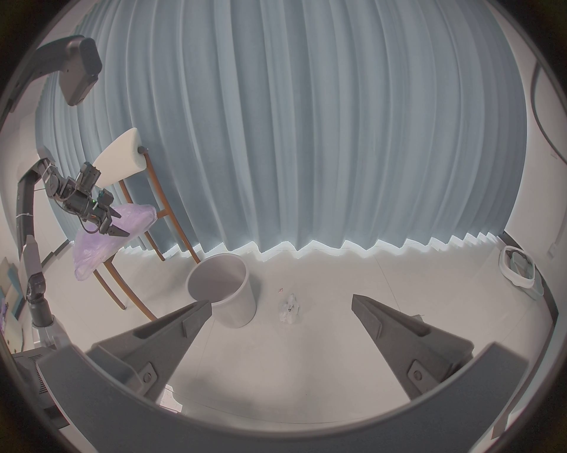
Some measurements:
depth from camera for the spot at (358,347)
0.410 metres.
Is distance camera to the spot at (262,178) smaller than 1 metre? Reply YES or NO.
YES.
